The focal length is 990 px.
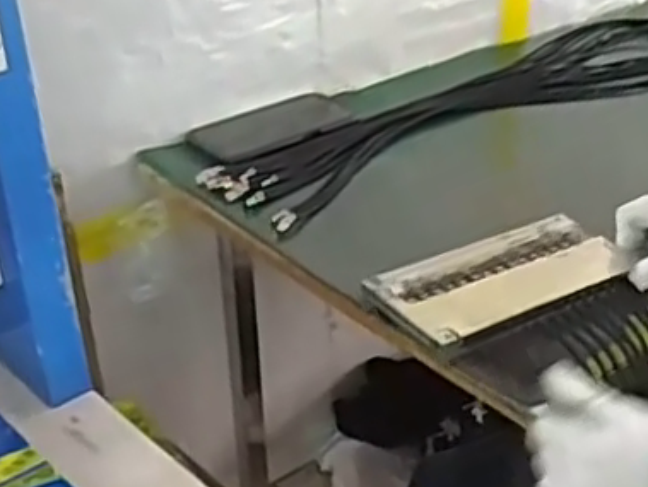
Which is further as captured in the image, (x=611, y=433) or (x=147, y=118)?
(x=147, y=118)

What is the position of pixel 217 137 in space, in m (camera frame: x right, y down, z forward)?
(-0.101, -0.102, 0.990)

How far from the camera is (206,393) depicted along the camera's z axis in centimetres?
105.8

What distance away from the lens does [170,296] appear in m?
0.974

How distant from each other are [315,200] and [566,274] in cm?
25.0

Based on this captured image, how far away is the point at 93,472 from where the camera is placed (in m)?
0.664

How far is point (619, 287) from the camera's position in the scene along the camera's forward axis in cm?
71.3

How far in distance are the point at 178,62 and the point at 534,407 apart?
49.2 cm

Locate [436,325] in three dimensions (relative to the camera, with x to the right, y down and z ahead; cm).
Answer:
(7.8, 5.7, 67.9)

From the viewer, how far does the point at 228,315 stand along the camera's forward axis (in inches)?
40.02

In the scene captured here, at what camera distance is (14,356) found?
2.440 feet

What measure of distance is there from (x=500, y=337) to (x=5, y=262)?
336 millimetres

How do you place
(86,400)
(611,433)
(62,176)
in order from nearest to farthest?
1. (611,433)
2. (86,400)
3. (62,176)

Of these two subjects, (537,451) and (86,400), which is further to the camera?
(86,400)

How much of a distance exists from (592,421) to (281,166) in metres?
0.429

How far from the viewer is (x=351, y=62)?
106.8 cm

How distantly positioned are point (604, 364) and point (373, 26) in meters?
0.531

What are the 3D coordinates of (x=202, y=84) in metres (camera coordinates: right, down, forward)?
(-0.111, -0.147, 0.958)

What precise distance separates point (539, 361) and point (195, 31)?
0.468m

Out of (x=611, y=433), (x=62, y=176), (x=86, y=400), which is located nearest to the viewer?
(x=611, y=433)

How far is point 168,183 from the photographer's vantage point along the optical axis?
91.0 cm

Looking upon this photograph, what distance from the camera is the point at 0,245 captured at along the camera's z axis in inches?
26.86
